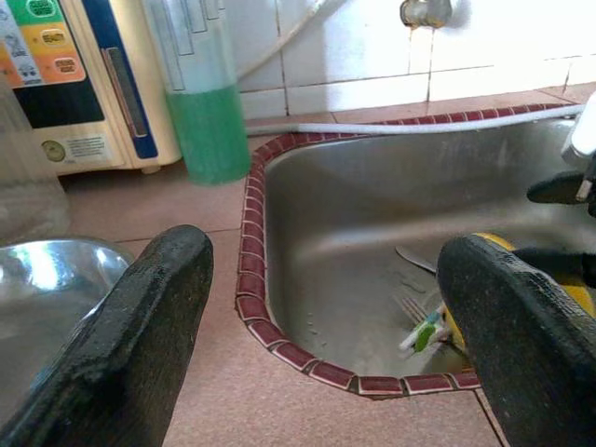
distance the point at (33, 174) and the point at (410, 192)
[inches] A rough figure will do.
Somewhere around 16 inches.

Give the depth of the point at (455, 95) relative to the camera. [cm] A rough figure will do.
51 centimetres, roughly.

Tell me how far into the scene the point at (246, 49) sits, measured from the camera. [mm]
Maybe 455 millimetres.

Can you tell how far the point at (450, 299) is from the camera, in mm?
I'd estimate 97 millimetres.

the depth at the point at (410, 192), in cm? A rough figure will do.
I'd say 48 centimetres.

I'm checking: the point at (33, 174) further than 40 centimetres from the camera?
no

